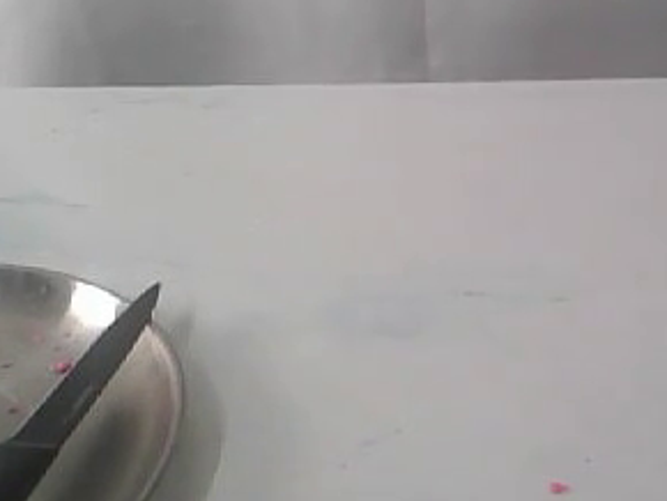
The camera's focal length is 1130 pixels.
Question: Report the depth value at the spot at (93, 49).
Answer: 83.5 centimetres

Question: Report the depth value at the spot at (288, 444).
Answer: 42.1 centimetres

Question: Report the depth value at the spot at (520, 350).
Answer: 46.2 centimetres

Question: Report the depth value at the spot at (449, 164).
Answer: 62.5 centimetres

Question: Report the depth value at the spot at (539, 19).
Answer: 76.8 centimetres

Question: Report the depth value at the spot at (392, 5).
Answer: 78.9 centimetres

